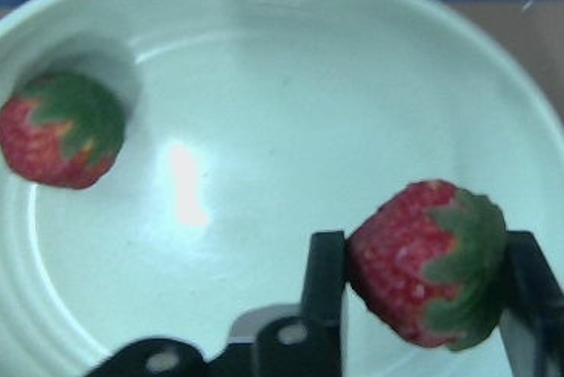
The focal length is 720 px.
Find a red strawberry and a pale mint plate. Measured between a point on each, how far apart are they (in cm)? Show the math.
Red strawberry: at (424, 259), depth ≈ 13.2 cm
Pale mint plate: at (294, 86), depth ≈ 21.0 cm
Offset across the image ≈ 4.6 cm
Depth offset = 21.0 - 13.2 = 7.8 cm
Straight-line distance = √(offset across the image² + depth offset²) = √(4.6² + 7.8²) = 9.1 cm
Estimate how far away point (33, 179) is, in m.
0.187
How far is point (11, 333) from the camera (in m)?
0.224
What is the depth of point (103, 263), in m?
0.226
